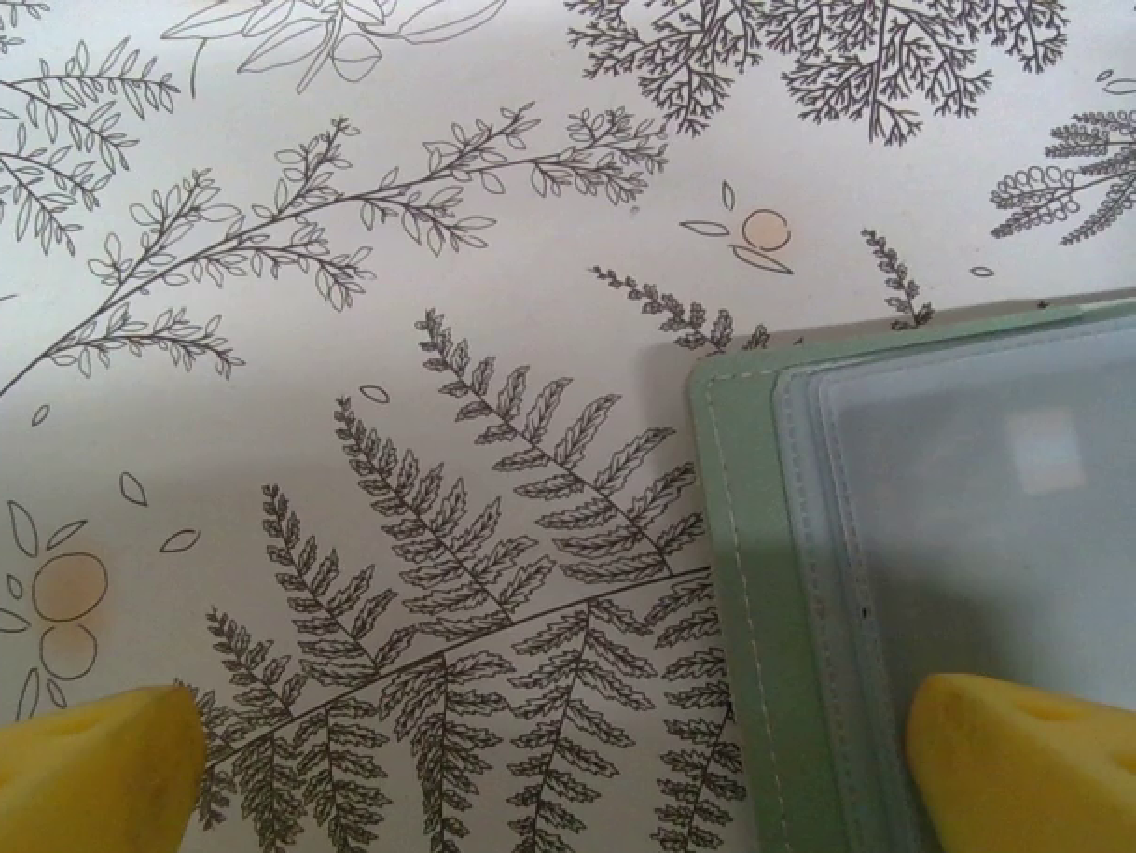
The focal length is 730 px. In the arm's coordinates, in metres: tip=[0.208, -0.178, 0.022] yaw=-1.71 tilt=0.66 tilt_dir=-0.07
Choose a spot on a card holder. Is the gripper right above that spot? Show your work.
Card holder: pixel (763, 616)
Spot straight below the gripper: (563, 702)
Gap right in the image ~ 0.028 m
Gap up in the image ~ 0.012 m
Image right, in the arm's axes = (cos(yaw), sin(yaw)) = (cos(-1.71), sin(-1.71)) = (-0.139, -0.990)
Image up, in the arm's axes = (-sin(yaw), cos(yaw)) = (0.990, -0.139)
Move = gap right * image right + gap up * image up = 0.028 * (-0.139, -0.990) + 0.012 * (0.990, -0.139) = (0.008, -0.029) m
New position = tip + move = (0.208, -0.178) + (0.008, -0.029) = (0.216, -0.207) m
Length of the move = sqrt(0.008**2 + (-0.029)**2) = 0.030 m
Lined up (within 0.02 m)? 0.030 >= 0.02, so no
